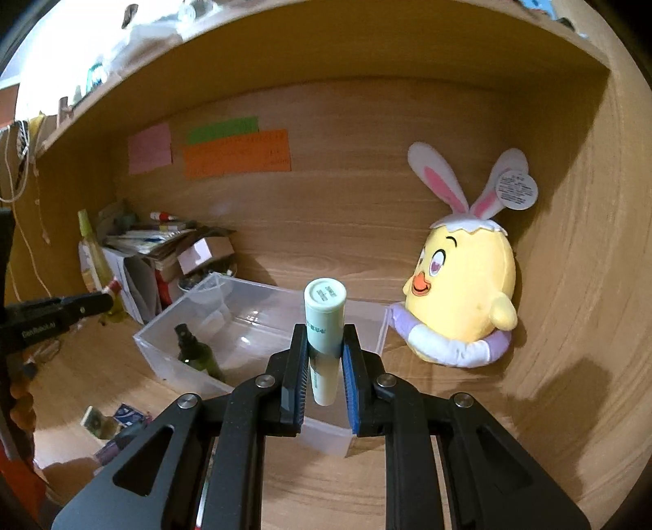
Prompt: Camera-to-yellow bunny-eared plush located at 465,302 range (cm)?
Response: 21.4 centimetres

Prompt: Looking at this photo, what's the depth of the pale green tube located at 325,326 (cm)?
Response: 9.4 centimetres

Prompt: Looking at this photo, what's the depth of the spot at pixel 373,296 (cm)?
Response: 40.8 centimetres

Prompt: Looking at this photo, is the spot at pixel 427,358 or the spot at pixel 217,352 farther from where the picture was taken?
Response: the spot at pixel 217,352

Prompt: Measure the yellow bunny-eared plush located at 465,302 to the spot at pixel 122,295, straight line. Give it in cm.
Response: 50.6 centimetres

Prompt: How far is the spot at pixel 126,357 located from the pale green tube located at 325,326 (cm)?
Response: 37.2 centimetres

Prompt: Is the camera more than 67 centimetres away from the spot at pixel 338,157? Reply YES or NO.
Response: NO

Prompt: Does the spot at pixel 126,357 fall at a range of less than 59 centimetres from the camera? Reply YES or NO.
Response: YES

